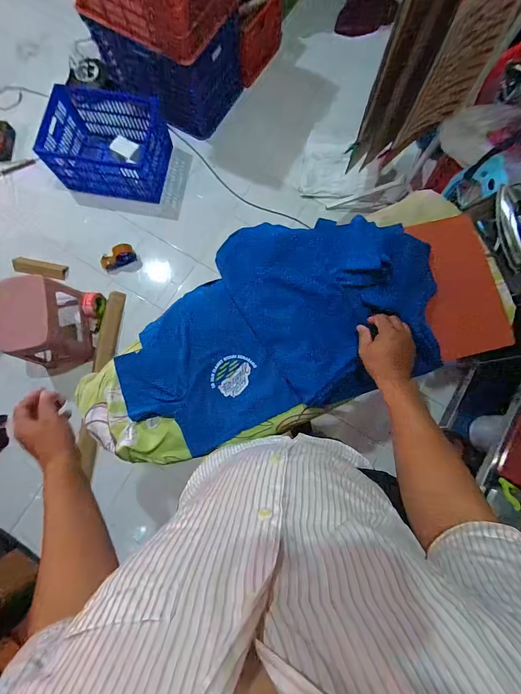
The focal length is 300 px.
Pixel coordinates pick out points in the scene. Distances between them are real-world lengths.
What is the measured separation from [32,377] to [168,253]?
81.1 cm

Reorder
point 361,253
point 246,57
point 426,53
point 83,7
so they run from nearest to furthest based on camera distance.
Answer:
point 361,253 < point 426,53 < point 83,7 < point 246,57

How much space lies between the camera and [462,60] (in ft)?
2.820

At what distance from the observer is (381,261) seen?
0.597 metres

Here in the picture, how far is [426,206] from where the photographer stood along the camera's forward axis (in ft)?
2.272

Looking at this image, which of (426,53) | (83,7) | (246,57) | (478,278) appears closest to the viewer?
(478,278)

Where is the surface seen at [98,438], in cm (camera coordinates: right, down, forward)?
(-33.2, 18.7, 62.3)

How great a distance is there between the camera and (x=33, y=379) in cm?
132.5

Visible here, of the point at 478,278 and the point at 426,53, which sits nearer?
the point at 478,278

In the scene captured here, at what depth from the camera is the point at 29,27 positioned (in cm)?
150.9

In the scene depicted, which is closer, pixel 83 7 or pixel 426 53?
pixel 426 53

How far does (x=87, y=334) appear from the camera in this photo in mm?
1307

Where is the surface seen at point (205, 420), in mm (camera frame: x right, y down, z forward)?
(-114, 153, 631)

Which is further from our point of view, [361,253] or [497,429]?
[497,429]

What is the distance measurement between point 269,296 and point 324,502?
0.439 m

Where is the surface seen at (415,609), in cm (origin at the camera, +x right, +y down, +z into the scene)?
(11.7, 19.8, 22.9)

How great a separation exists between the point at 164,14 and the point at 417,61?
920mm

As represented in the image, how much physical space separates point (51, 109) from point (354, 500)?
178.5cm

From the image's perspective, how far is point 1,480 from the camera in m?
1.296

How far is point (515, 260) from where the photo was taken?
689 millimetres

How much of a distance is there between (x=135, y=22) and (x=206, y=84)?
0.342 m

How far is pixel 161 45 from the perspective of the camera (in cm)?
119.3

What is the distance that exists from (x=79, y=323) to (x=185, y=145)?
0.974 metres
